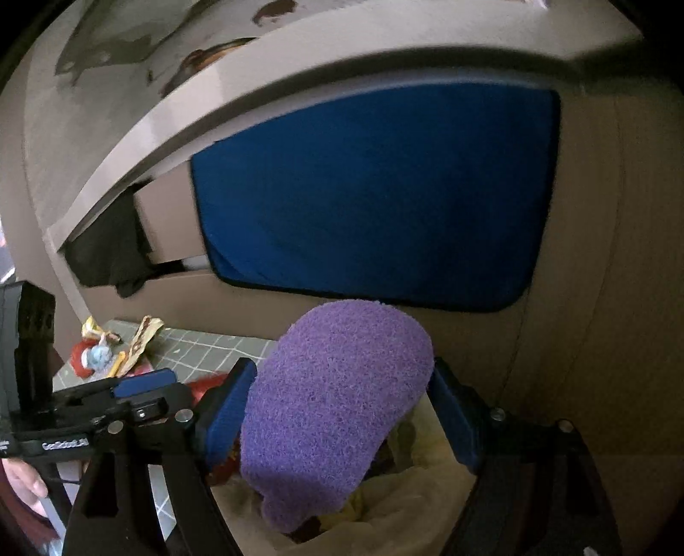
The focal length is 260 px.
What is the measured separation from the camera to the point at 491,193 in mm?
181

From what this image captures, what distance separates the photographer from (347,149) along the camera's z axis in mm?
198

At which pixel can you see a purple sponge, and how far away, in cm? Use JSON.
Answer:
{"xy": [334, 410], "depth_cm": 8.6}

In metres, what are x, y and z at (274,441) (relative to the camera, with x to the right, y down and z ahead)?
(-0.024, 0.056, 0.082)

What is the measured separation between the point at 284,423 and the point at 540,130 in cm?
26.1

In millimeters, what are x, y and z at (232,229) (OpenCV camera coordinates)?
(-119, -67, 269)

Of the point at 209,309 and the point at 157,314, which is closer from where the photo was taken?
the point at 209,309

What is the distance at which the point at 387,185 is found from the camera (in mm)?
205

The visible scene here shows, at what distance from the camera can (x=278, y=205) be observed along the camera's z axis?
0.24 meters

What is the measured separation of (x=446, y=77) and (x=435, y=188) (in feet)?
0.34

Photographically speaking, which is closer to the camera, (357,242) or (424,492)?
(424,492)

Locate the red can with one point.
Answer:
(209, 385)

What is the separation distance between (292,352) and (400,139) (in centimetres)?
17.8

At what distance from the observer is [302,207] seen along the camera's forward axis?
9.31 inches

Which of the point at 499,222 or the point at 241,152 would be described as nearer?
the point at 499,222

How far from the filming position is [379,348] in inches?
3.95

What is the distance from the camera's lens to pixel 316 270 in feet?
0.89

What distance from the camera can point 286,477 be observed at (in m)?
0.08

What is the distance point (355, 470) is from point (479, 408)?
0.05m
